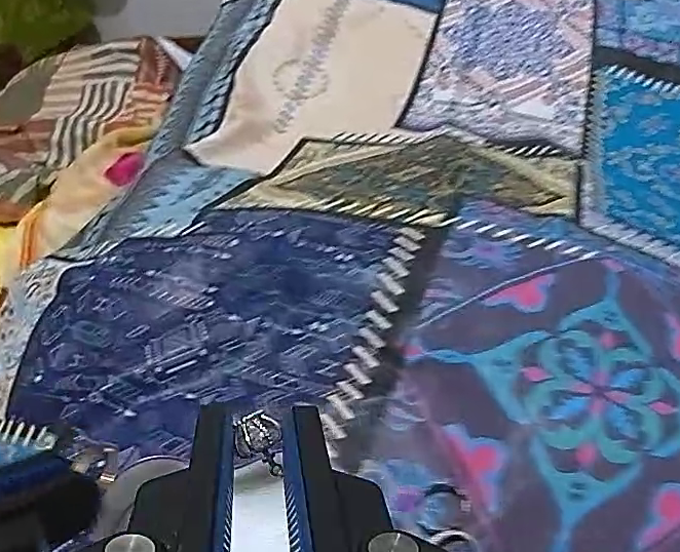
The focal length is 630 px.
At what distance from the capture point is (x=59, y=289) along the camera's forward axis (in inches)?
14.22

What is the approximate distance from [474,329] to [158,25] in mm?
1658

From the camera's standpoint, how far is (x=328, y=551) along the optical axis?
0.262ft

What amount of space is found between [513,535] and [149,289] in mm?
226

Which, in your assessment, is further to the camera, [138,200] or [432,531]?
[138,200]

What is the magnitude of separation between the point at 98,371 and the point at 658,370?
27.5 cm

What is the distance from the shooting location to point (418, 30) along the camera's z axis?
633mm

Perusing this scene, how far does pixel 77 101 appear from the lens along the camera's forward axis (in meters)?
1.003

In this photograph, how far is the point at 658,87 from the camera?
1.817ft

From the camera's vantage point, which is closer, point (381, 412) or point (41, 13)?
point (381, 412)

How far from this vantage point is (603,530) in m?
0.231

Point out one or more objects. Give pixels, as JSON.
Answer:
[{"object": "short chain", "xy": [255, 435]}]

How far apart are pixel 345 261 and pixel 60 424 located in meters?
0.165

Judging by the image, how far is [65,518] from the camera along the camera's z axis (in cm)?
14.2

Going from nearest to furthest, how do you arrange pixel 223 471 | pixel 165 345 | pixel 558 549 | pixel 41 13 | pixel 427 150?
pixel 223 471 → pixel 558 549 → pixel 165 345 → pixel 427 150 → pixel 41 13

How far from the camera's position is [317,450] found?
102 millimetres

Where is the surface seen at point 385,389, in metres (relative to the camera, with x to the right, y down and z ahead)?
(0.021, 0.051, 0.286)

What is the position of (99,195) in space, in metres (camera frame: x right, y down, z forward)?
(-0.224, -0.076, 0.562)
